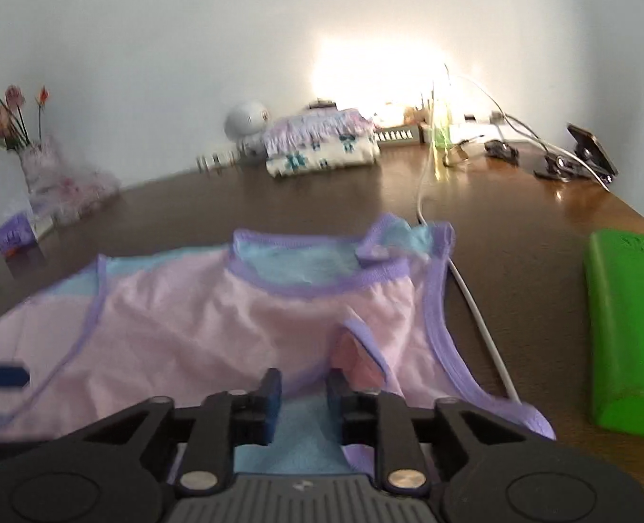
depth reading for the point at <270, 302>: 23 cm
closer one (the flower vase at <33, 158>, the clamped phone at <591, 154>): The clamped phone
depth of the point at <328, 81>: 70 cm
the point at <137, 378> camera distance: 19 cm
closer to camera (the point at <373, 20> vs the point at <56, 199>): The point at <373, 20>
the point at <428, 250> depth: 24 cm
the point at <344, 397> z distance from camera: 10 cm
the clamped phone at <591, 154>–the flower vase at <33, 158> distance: 127 cm
